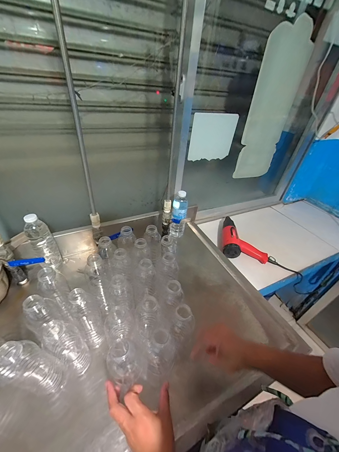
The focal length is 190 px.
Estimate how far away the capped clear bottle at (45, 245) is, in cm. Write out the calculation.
Edge pixels: (27, 214), (59, 270)
Real size ≈ 20.4 cm
Apparent size = √((59 - 27)² + (270 - 214)²) = 64 px
Depth = focal length × real size / apparent size = 190 × 20.4 / 64 = 60.6 cm
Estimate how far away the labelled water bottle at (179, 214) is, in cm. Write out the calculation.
Edge pixels: (182, 190), (175, 238)
Real size ≈ 20.0 cm
Apparent size = √((182 - 175)² + (238 - 190)²) = 49 px
Depth = focal length × real size / apparent size = 190 × 20.0 / 49 = 77.6 cm
